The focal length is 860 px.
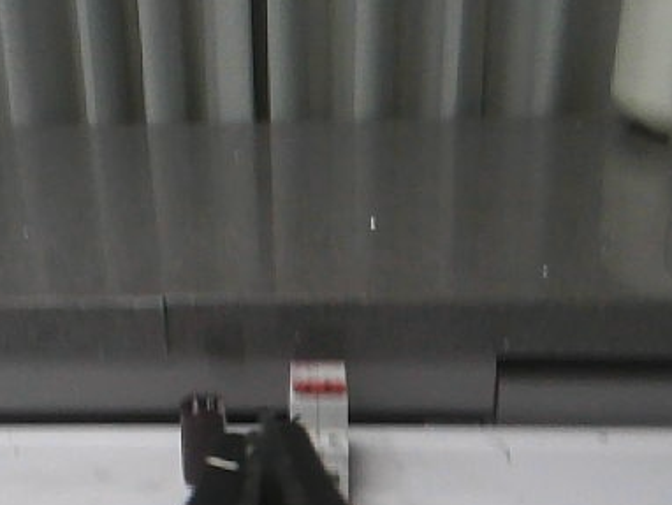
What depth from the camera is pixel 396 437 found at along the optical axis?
1.984 ft

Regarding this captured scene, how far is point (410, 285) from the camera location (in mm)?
611

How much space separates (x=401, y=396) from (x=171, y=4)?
74.5 centimetres

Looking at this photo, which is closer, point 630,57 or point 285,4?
point 630,57

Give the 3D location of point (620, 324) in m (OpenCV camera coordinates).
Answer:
(0.185, 0.047, 0.594)

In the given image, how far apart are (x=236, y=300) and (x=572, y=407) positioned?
0.24 meters

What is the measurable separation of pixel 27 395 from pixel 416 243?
0.32m

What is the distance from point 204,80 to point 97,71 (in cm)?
15.0

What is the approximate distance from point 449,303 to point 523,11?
727 mm

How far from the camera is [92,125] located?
1.18 m

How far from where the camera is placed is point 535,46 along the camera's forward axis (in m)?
1.20

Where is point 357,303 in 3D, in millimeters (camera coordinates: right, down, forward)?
(15, 34, 589)

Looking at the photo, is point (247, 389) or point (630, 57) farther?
point (630, 57)

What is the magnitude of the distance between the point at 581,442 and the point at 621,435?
31 millimetres

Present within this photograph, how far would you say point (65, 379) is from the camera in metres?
0.61

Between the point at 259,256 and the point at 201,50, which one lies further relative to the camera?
the point at 201,50

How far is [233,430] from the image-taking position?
613mm

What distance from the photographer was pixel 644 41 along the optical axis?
1.01m

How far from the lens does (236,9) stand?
1158 mm

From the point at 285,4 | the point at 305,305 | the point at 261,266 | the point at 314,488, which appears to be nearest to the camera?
the point at 314,488

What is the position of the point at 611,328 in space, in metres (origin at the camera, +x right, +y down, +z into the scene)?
(0.179, 0.050, 0.594)

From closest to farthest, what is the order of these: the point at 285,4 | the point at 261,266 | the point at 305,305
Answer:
the point at 305,305 → the point at 261,266 → the point at 285,4

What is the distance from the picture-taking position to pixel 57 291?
60.4 cm
